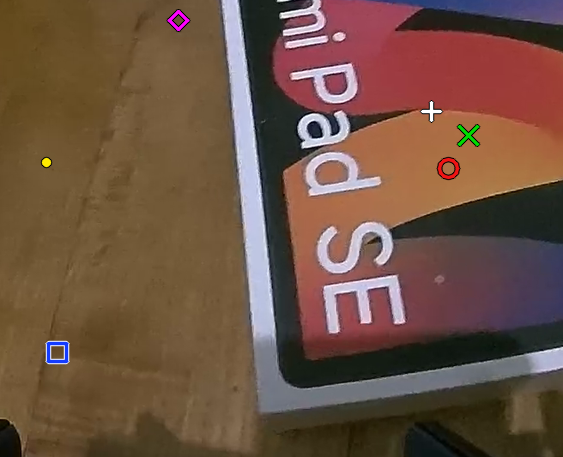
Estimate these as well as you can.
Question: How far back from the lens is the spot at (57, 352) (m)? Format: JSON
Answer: {"answer_m": 0.247}

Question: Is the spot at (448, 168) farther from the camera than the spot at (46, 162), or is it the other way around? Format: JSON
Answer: {"answer": "spot at (46, 162)"}

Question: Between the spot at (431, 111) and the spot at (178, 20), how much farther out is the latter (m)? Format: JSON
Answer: {"answer_m": 0.093}

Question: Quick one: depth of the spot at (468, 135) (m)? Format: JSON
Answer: {"answer_m": 0.217}

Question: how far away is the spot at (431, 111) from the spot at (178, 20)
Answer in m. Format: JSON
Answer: {"answer_m": 0.154}

